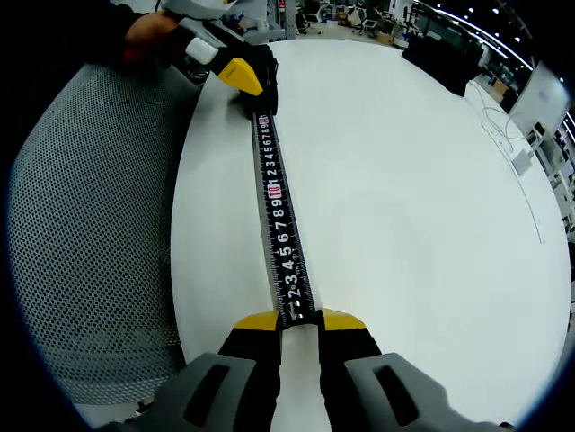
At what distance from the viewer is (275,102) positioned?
0.631 ft

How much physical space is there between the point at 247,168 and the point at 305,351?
16.6 cm

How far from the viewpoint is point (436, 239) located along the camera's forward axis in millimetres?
141

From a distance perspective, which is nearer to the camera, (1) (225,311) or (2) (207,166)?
(1) (225,311)

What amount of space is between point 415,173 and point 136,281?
0.958 ft

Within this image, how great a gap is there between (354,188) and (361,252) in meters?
0.058

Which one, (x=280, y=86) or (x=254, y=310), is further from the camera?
(x=280, y=86)

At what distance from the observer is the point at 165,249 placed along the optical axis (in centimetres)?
16.5

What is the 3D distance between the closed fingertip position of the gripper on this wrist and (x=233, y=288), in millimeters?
53

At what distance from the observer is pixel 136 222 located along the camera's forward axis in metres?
0.138

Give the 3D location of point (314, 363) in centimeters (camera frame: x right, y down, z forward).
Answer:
(1.4, 10.3, 11.0)

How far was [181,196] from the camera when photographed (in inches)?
6.64

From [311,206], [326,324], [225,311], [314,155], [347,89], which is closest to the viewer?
[326,324]

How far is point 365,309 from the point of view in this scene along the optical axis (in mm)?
125

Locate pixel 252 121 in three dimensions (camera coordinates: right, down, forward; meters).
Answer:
(-0.049, -0.118, 0.199)

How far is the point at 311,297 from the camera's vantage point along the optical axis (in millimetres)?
120

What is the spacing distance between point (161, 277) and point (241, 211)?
10.4 cm

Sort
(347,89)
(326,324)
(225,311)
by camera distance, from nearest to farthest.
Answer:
(326,324), (225,311), (347,89)

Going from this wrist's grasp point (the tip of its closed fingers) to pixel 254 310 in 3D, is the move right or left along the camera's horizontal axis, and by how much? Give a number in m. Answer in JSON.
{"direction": "left", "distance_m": 0.033}

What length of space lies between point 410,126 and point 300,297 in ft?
0.815

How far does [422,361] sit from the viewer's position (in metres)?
0.100

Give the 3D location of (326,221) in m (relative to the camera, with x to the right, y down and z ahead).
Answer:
(0.026, 0.001, 0.153)

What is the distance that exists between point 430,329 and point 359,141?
7.82 inches

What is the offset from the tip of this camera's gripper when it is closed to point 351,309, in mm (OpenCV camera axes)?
(38, 3, 0)

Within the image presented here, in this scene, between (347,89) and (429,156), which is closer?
(429,156)

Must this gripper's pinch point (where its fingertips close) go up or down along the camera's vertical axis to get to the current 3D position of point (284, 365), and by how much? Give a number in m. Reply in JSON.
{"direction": "down", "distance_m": 0.044}

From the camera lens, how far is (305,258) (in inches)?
5.58
